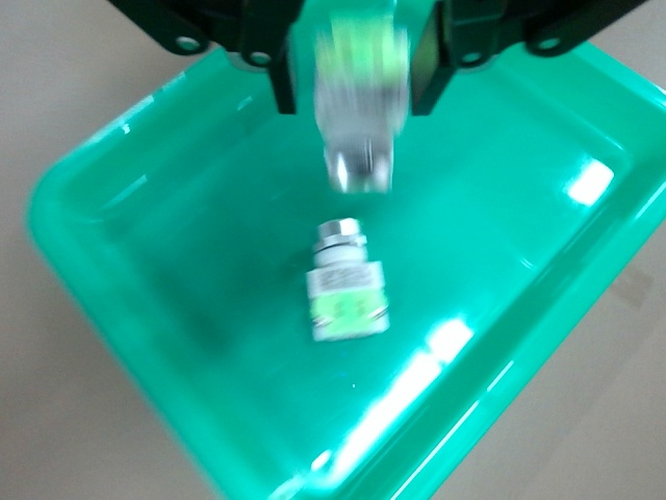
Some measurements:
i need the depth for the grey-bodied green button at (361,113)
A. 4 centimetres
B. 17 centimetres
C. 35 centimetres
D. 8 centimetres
B
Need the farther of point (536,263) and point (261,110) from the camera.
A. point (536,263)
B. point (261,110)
B
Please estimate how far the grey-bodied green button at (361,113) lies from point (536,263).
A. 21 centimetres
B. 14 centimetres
B
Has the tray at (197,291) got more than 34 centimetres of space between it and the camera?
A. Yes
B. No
B
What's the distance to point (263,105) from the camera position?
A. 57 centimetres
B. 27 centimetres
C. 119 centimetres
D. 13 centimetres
B
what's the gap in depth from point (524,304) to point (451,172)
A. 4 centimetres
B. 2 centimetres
A
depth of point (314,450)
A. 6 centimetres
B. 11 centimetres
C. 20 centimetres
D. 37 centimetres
C
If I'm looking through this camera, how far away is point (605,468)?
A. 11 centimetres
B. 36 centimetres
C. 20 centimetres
C
